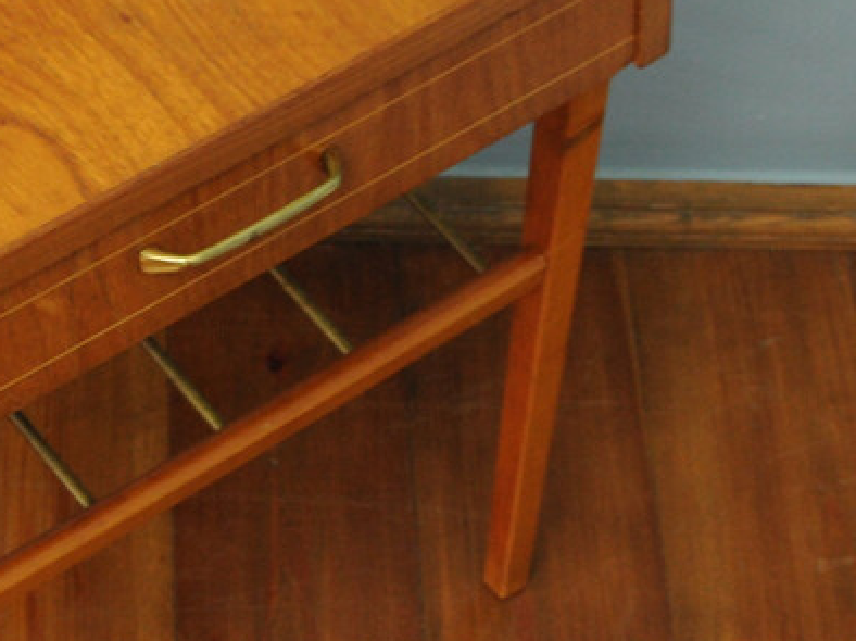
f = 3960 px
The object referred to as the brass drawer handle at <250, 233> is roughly 0.09 meters long.
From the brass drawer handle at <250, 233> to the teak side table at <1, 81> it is 0.13 meters.
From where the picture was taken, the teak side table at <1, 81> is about 1.71 meters away.
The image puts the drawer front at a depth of 1.72 meters.
